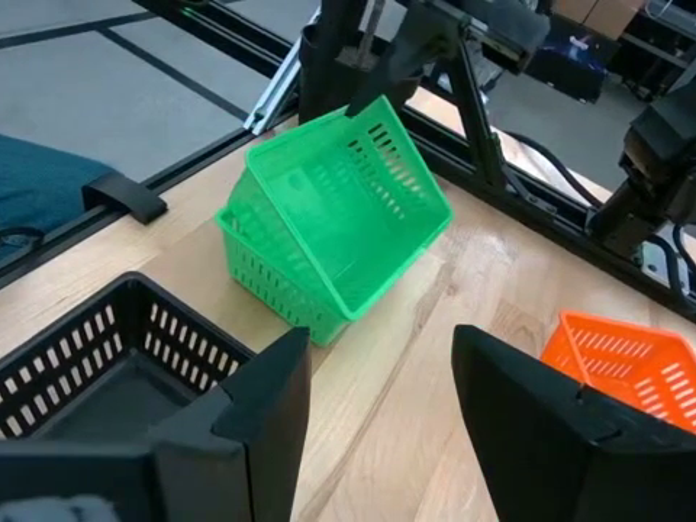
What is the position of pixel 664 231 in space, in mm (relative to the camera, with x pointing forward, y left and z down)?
(509, -340, -32)

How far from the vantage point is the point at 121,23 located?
214.4 cm

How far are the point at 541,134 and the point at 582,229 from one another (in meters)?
2.416

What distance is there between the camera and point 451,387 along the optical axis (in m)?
0.330

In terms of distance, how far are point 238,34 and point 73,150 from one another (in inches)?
46.25

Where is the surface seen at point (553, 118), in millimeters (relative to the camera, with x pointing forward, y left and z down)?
(2879, -1244, -867)

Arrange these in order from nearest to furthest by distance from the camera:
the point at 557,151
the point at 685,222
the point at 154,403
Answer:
the point at 154,403 → the point at 685,222 → the point at 557,151

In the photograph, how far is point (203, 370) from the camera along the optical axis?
0.257m

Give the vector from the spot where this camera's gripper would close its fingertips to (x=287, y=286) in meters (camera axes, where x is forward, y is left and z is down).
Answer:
(0.181, 0.045, -0.004)

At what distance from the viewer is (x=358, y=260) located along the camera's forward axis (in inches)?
14.89

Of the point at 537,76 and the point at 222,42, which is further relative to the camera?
the point at 537,76

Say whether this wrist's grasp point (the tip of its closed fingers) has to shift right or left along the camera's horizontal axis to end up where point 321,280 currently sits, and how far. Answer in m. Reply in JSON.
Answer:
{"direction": "left", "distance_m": 0.023}

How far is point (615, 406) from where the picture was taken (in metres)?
0.068

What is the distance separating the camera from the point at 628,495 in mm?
52

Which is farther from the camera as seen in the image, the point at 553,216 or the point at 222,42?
the point at 222,42

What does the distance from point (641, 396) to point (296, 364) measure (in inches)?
14.94

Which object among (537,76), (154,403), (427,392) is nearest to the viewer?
(154,403)

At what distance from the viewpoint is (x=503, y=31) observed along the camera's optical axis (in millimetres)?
263

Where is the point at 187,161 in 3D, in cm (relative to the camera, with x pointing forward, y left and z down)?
(40.8, 14.1, -8.7)

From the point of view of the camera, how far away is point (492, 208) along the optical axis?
20.00 inches

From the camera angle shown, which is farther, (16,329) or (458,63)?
(458,63)

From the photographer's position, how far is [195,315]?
0.801 feet

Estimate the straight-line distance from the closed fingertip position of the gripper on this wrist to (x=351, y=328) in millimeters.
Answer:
232

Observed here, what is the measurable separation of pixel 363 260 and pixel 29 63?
6.497 ft

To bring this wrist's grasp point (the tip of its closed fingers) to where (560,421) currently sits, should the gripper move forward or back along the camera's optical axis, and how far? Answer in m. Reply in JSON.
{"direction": "back", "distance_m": 0.045}

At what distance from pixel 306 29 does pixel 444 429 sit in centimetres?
37.1

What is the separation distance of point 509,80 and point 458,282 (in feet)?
10.257
